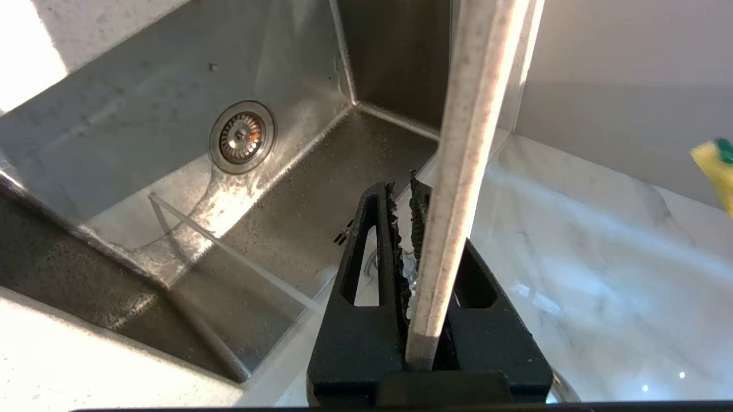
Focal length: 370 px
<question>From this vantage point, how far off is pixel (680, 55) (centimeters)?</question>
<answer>Depth: 52.0 cm.</answer>
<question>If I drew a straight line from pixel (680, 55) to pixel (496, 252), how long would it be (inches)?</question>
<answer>approx 15.3 in</answer>
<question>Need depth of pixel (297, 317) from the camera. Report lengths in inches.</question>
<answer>20.4 in or so.</answer>
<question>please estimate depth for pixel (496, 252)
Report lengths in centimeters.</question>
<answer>Roughly 63.2 cm.</answer>
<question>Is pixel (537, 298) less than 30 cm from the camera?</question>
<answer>No</answer>
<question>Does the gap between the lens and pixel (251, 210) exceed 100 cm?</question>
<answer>No</answer>
